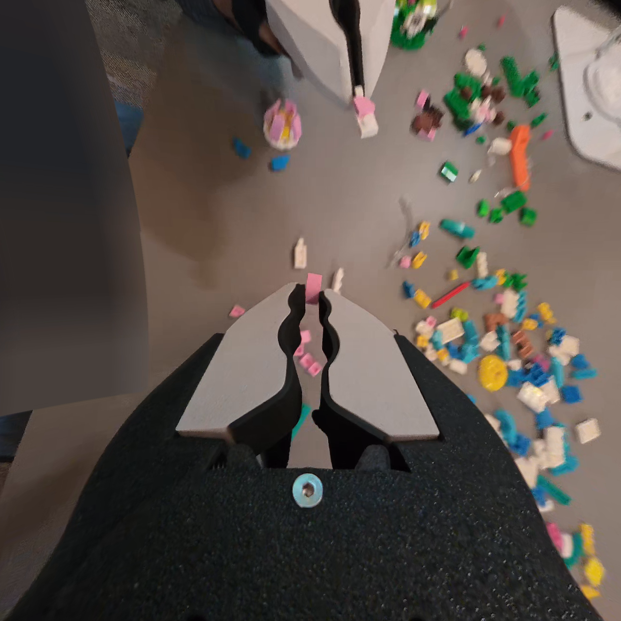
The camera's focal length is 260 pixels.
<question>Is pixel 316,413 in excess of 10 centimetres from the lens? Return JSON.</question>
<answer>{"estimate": true}</answer>
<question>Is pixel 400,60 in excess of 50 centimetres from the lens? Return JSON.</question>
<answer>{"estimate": false}</answer>
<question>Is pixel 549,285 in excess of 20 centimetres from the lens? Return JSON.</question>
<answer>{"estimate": true}</answer>
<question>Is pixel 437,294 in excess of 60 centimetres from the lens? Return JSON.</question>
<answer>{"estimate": false}</answer>
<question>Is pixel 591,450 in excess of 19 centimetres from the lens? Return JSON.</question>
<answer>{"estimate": true}</answer>
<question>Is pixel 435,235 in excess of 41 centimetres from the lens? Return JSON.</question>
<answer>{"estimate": false}</answer>
